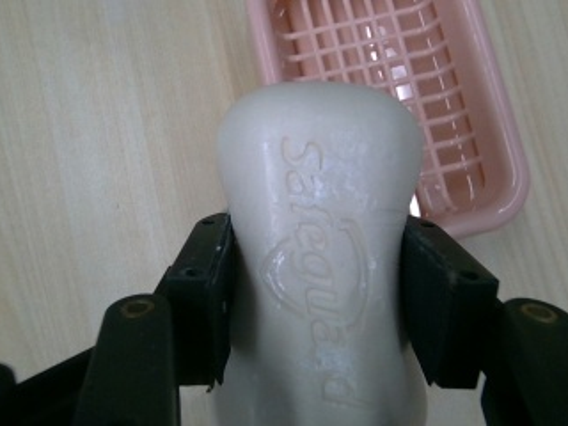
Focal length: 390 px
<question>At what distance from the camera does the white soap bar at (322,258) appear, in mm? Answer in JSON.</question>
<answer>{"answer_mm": 72}</answer>
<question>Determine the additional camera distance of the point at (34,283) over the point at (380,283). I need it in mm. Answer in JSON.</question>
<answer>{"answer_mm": 91}</answer>
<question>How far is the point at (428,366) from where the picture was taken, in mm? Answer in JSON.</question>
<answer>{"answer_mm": 73}</answer>
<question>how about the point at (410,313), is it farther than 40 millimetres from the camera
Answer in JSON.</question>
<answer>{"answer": true}</answer>
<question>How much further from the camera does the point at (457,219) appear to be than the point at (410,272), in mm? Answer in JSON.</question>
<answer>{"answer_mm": 57}</answer>
